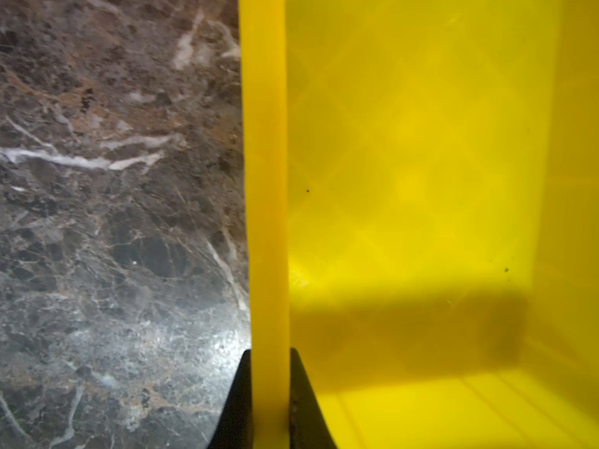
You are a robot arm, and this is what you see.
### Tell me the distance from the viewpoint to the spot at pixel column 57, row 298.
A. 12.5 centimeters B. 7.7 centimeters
A.

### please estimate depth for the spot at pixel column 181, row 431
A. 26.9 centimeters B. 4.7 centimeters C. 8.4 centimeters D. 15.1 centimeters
D.

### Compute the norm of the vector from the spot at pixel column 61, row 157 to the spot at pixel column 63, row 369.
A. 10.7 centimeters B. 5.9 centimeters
A.

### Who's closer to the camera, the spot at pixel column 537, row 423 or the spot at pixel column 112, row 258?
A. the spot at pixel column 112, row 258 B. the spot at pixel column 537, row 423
A.

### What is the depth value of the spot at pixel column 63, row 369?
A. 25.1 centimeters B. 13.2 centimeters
B.

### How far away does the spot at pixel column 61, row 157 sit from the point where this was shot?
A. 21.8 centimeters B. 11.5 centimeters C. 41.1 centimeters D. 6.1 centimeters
B.

